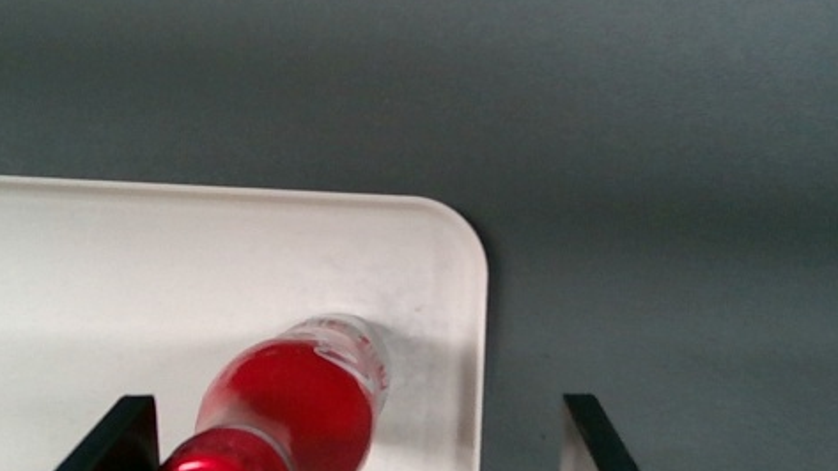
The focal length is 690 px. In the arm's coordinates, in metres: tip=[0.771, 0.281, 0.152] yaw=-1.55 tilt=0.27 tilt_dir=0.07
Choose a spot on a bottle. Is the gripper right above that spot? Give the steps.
Bottle: pixel (277, 447)
Spot straight below the gripper: (365, 376)
Offset right in the image ≈ -0.015 m
Offset up in the image ≈ -0.005 m
Image right, in the arm's axes = (cos(yaw), sin(yaw)) = (cos(-1.55), sin(-1.55)) = (0.021, -1.000)
Image up, in the arm's axes = (-sin(yaw), cos(yaw)) = (1.000, 0.021)
Move = offset right × image right + offset up × image up = -0.015 × (0.021, -1.000) + (-0.005) × (1.000, 0.021) = (-0.005, 0.015) m
Target = tip + move = (0.771, 0.281) + (-0.005, 0.015) = (0.766, 0.296) m
Length of the move = √((-0.005)² + 0.015²) = 0.016 m
Lined up (within 0.02 m)? 0.016 < 0.02, so yes
